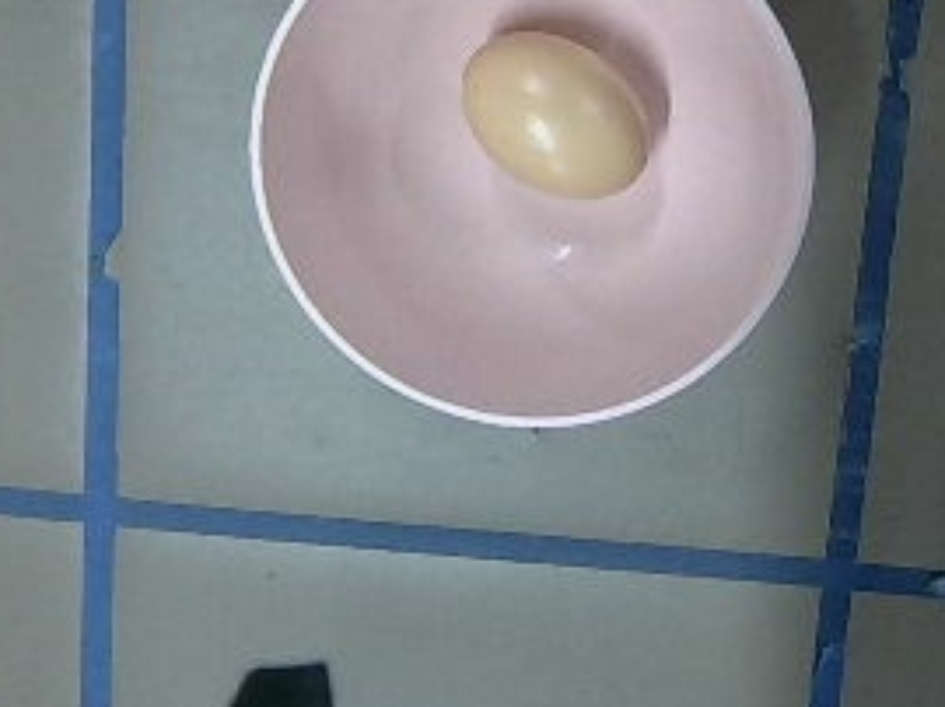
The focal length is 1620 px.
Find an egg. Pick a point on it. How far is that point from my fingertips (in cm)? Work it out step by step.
Where the fingertips would meet: pixel (817, 703), depth ~ 16.0 cm
Egg: pixel (558, 120), depth ~ 45.7 cm
Ahead = object depth - fingertip depth = 45.7 - 16.0 = 29.7 cm
Right of the fingertips ~ -5.0 cm
Down from the fingertips ~ -5.8 cm
Distance = sqrt(ahead**2 + right**2 + down**2) = sqrt(29.7**2 + (-5.0)**2 + (-5.8)**2) = 30.7 cm
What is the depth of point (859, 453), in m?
0.515
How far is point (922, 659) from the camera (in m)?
0.528
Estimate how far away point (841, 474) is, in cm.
51.6
